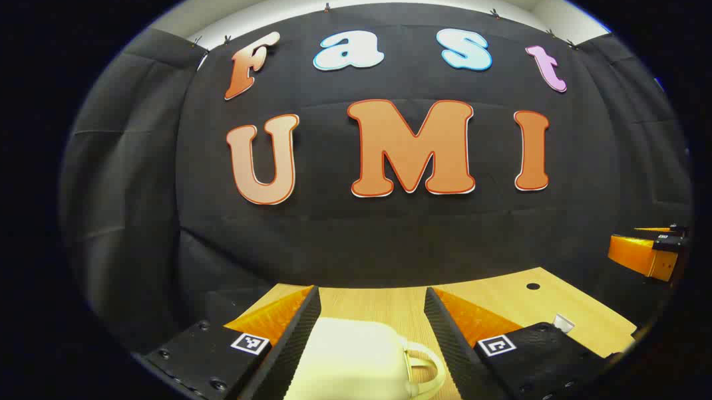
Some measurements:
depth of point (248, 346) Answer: 6.4 cm
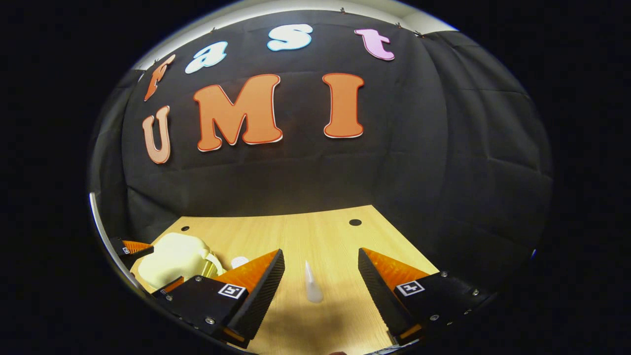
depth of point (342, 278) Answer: 34.9 cm
